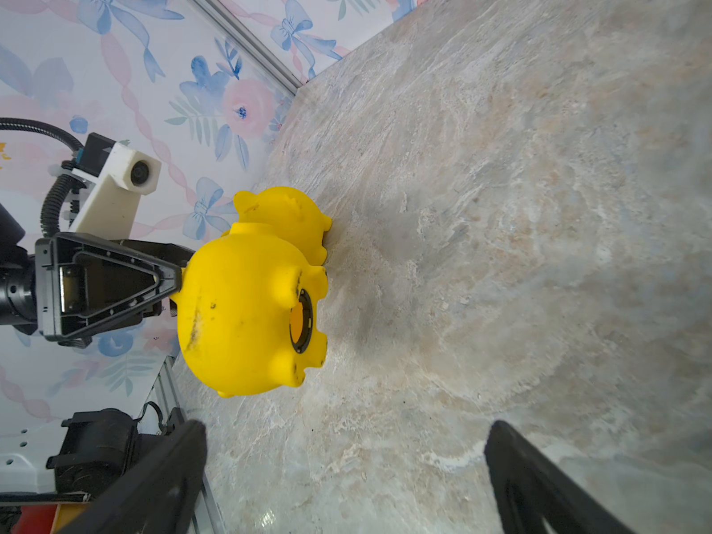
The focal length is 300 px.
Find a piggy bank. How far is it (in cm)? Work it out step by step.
Location: (250, 338)
Opposite edges: (177, 319), (325, 296)
Span in pixels = √((325 − 177)² + (319 − 296)²) = 150 px
Actual span ≈ 10.1 cm
Depth = focal length × actual span ÷ span in pixels = 300 × 10.1 ÷ 150 = 20.2 cm
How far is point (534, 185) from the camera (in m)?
0.225
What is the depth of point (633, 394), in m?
0.150
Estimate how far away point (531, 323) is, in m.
0.194
